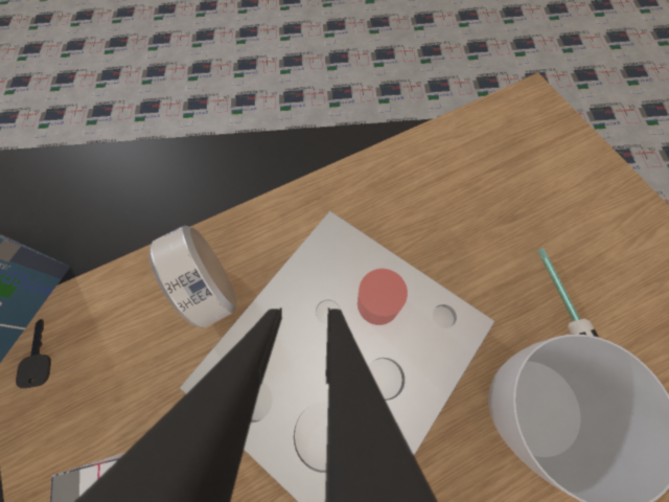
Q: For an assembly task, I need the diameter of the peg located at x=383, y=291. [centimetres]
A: 3.6 centimetres
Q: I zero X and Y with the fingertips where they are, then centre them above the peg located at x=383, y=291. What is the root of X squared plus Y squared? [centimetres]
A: 5.7 centimetres
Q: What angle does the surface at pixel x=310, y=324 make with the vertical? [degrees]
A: 89°
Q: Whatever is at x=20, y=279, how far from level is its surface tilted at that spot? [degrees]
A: 90°
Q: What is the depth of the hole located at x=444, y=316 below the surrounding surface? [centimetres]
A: 0.9 centimetres
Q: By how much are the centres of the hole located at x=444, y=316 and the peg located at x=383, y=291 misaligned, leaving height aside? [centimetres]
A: 5.6 centimetres
